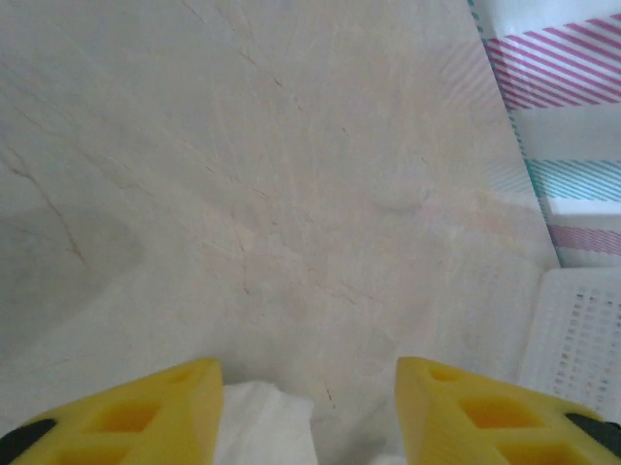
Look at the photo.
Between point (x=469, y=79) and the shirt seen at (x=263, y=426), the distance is 24.9 centimetres.
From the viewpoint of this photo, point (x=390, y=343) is 24.3 centimetres away.
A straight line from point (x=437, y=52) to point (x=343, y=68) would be 8.8 centimetres long.
